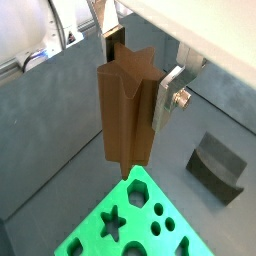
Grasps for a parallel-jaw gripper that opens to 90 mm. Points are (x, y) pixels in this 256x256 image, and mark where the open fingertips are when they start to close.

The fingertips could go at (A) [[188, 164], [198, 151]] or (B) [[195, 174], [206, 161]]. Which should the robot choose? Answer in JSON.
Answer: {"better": "B", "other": "off_balance"}

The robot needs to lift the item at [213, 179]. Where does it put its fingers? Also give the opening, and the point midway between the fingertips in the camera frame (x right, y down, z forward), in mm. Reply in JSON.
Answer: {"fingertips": [[199, 182], [207, 162]], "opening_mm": 57, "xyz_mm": [205, 83, 405]}

